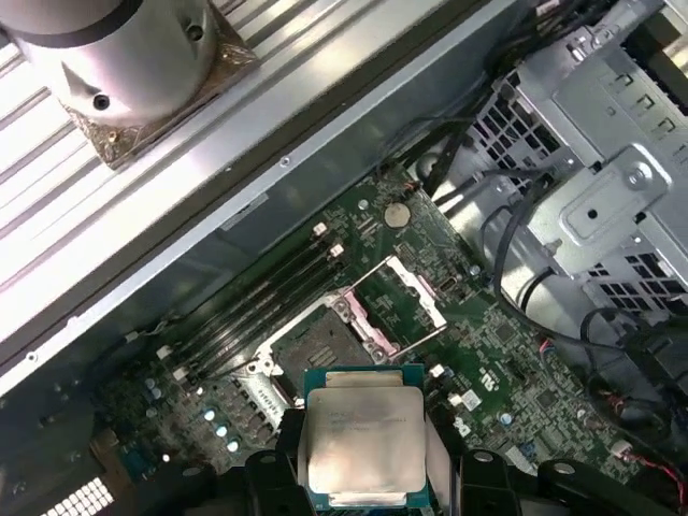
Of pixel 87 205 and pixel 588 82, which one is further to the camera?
pixel 87 205

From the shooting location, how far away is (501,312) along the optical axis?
1.079ft

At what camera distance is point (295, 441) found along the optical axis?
130 millimetres

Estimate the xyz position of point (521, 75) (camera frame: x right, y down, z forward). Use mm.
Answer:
(112, -117, 264)

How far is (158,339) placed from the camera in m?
0.327

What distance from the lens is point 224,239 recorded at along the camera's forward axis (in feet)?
0.799

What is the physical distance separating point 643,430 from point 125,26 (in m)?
0.468

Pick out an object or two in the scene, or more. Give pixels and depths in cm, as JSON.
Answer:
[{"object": "socket", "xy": [315, 349], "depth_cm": 32.3}]

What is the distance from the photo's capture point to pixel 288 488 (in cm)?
9.6

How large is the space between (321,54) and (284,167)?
230 mm

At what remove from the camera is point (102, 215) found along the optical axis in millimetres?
364

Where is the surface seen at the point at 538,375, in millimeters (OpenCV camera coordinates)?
(151, 86, 325)

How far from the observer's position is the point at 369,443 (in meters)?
0.154

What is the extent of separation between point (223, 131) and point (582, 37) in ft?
0.896

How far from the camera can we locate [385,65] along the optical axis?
190mm

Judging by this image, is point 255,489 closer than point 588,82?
Yes

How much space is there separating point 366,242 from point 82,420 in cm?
22.8

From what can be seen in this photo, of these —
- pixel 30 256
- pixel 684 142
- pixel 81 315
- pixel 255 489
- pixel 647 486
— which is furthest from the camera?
pixel 30 256
